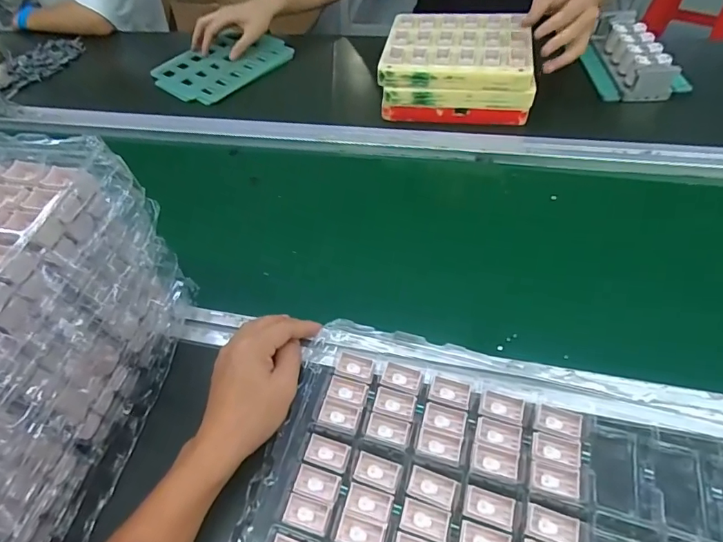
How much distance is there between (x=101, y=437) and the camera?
14.72 inches

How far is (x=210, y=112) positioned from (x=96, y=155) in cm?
47.7

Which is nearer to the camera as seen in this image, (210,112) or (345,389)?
(345,389)

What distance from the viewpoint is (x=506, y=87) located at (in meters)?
0.637

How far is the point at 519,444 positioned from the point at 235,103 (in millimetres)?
702

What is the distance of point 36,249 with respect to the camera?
29.4 centimetres

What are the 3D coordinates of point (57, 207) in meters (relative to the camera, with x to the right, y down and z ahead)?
(-0.210, -0.044, 0.306)

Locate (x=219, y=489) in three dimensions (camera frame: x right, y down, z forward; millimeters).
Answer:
(-108, 166, 348)

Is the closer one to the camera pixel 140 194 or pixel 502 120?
pixel 140 194

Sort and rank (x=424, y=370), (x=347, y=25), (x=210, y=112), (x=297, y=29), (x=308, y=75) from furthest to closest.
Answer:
(x=347, y=25), (x=297, y=29), (x=308, y=75), (x=210, y=112), (x=424, y=370)

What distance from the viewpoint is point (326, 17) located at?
222.0 centimetres

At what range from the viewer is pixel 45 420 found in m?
0.307

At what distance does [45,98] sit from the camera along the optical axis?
0.820 m

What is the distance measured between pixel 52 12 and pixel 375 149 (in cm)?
82.4

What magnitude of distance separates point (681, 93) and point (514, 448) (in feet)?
1.928

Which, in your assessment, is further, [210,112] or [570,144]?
[210,112]

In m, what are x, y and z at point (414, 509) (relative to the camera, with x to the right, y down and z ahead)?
(0.038, 0.180, 0.360)

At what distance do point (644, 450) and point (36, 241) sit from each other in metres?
0.469

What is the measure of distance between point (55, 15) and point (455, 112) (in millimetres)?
889

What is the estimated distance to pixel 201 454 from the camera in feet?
1.116

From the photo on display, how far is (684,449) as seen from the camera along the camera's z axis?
1.293ft

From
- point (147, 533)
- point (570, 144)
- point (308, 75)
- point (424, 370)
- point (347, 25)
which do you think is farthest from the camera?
point (347, 25)

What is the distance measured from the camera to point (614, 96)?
71.2 cm
